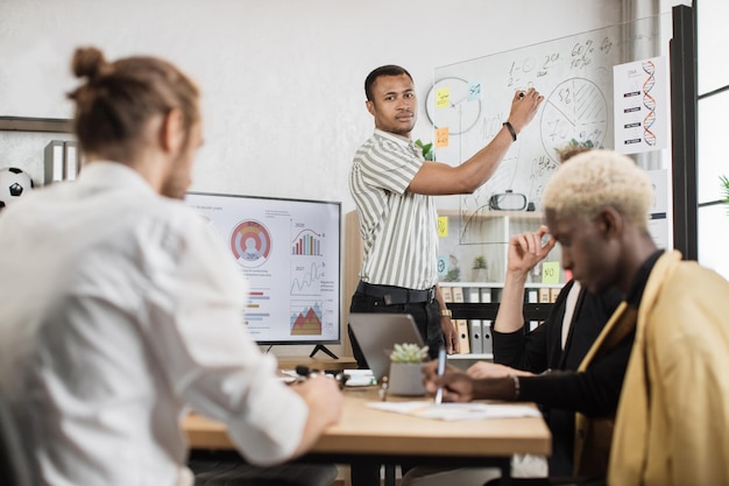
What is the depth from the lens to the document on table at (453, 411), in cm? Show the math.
Edge pixels: (373, 408), (541, 414)
Real size parallel to the image plane ≈ 33.3 cm
Size in the image = √((541 − 373)² + (414 − 408)²) = 168 px
Focal length ≈ 860 px
Distance = focal length × real size / size in the image = 860 × 33.3 / 168 = 170.5 cm
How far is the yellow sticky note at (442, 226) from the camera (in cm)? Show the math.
Edge pixels: (442, 215), (442, 237)
Real size parallel to the image plane ≈ 10.8 cm
Size in the image = 237 − 215 = 22 px
Distance = focal length × real size / size in the image = 860 × 10.8 / 22 = 422.2 cm
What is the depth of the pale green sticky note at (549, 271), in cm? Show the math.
Edge pixels: (550, 261), (550, 284)
Real size parallel to the image plane ≈ 10.9 cm
Size in the image = 284 − 261 = 23 px
Distance = focal length × real size / size in the image = 860 × 10.9 / 23 = 407.6 cm
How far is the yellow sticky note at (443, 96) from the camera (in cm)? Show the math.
Edge pixels: (442, 87), (442, 108)
Real size parallel to the image plane ≈ 10.6 cm
Size in the image = 108 − 87 = 21 px
Distance = focal length × real size / size in the image = 860 × 10.6 / 21 = 434.1 cm
